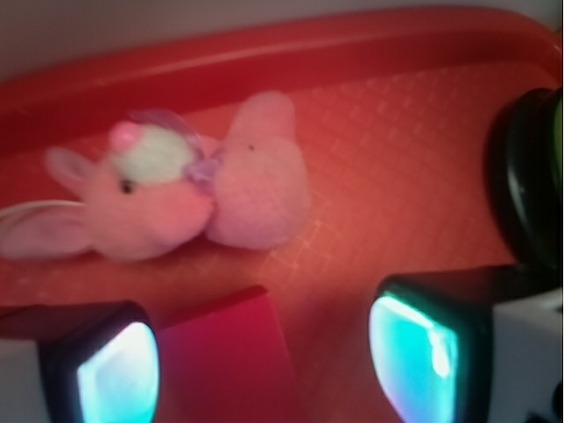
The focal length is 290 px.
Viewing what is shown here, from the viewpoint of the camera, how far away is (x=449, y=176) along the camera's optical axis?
109mm

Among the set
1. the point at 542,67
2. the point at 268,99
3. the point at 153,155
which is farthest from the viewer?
the point at 542,67

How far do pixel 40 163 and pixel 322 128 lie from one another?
0.103 m

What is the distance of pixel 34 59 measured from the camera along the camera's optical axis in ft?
0.278

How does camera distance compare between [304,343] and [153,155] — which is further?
[304,343]

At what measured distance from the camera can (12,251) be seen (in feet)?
0.248

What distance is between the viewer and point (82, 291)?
9.2 centimetres

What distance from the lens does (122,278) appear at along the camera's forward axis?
9.4 cm

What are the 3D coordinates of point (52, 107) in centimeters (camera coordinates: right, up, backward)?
(-7.1, 3.6, -9.0)

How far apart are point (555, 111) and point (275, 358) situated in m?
0.125

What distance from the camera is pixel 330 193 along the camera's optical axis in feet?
0.341

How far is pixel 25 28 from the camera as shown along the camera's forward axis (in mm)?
75

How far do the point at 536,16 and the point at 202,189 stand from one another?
18.0 cm

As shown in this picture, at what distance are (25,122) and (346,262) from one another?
11.9cm

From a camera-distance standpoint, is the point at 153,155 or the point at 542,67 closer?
the point at 153,155

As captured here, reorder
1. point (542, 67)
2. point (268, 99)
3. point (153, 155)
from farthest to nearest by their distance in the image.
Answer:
point (542, 67) → point (268, 99) → point (153, 155)

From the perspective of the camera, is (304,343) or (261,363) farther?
(304,343)

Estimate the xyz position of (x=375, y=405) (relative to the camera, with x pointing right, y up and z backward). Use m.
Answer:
(0.036, -0.063, -0.092)

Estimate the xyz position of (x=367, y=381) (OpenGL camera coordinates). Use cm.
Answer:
(3.3, -5.5, -9.3)

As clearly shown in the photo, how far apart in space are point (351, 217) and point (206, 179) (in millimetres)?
57

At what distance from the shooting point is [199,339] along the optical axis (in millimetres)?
72

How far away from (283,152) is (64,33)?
0.076m

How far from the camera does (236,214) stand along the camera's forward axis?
0.229 feet
